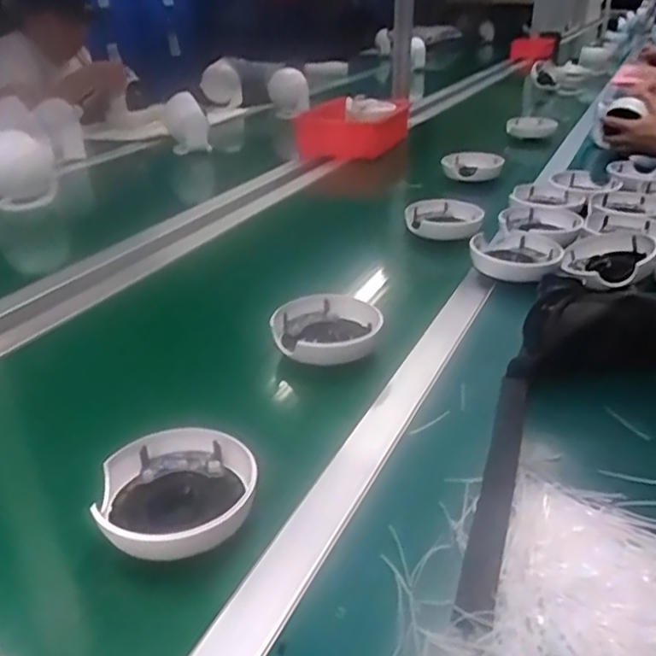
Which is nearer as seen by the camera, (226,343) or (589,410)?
(589,410)

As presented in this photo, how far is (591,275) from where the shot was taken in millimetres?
793

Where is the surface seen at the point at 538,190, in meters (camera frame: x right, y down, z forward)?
(0.354, -0.232, 1.088)

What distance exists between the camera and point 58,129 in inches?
54.99

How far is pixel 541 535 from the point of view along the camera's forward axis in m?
0.450

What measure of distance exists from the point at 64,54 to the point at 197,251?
0.677 m

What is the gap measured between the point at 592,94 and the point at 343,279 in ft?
4.220

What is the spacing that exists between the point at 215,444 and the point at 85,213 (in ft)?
4.030

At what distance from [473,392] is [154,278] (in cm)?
126.7

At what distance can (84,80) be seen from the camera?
171.0 cm

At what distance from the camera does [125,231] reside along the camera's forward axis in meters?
1.691

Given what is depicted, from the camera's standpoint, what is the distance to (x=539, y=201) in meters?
1.052

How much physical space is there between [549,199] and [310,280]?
0.873 m

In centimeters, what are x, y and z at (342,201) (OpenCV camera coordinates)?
(3.4, -30.5, 155.4)

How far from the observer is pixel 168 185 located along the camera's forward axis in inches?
61.86

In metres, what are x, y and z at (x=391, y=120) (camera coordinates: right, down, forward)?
(0.135, -0.440, 1.369)

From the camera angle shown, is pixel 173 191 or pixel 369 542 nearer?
pixel 369 542

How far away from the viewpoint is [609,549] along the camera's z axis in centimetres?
44.5

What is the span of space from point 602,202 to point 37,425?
899mm

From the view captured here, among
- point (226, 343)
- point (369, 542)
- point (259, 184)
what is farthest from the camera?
point (226, 343)

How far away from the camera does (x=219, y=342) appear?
6.137 ft

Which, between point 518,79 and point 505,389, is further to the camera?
point 518,79

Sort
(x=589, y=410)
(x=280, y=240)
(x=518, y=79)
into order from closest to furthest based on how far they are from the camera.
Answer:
1. (x=589, y=410)
2. (x=280, y=240)
3. (x=518, y=79)
